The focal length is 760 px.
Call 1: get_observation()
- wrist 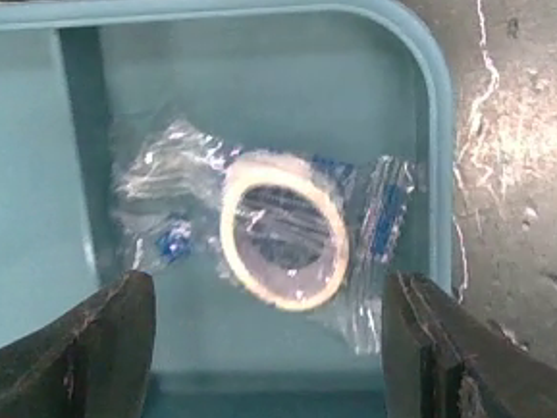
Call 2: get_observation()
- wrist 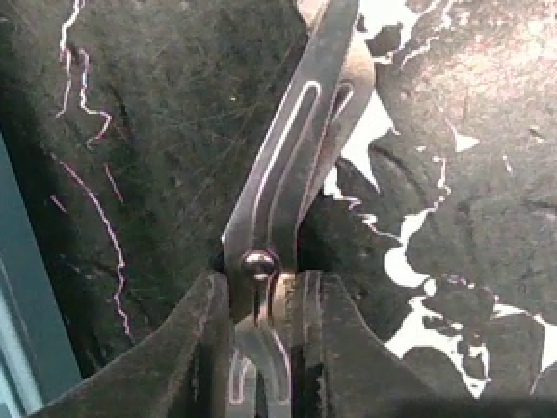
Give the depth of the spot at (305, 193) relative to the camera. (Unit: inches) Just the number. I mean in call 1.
6.6
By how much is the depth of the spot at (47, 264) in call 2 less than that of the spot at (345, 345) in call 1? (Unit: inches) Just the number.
1.7
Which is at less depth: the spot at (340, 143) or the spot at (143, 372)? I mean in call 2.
spot at (143, 372)
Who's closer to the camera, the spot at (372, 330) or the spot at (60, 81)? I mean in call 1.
spot at (60, 81)
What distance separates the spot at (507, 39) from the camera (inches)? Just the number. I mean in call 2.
5.0
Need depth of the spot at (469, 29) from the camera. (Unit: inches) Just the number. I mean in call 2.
5.0
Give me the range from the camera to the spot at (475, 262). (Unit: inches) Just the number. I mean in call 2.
5.8
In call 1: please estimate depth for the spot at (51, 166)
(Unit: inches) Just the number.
7.4
